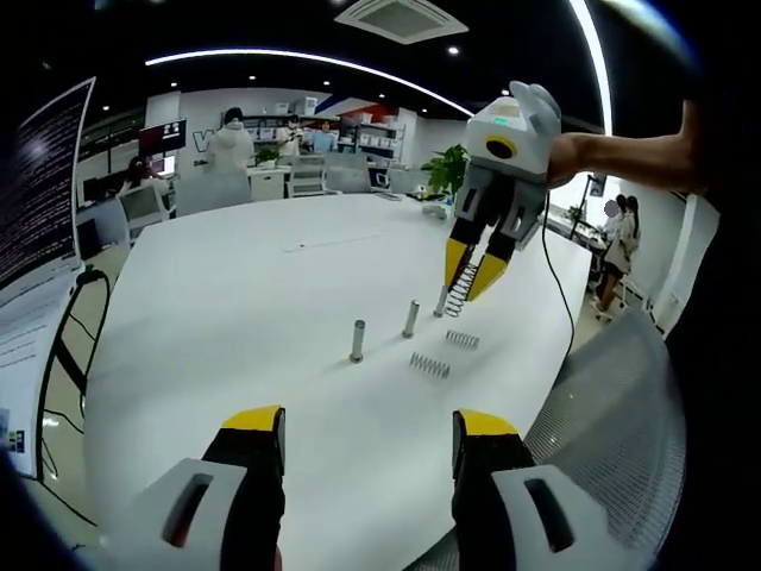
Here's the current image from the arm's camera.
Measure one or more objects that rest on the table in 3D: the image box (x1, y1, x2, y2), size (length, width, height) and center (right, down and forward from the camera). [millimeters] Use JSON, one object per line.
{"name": "metal cylindrical pin", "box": [350, 320, 365, 363], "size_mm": [12, 6, 58], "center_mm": [-26, 70, 287]}

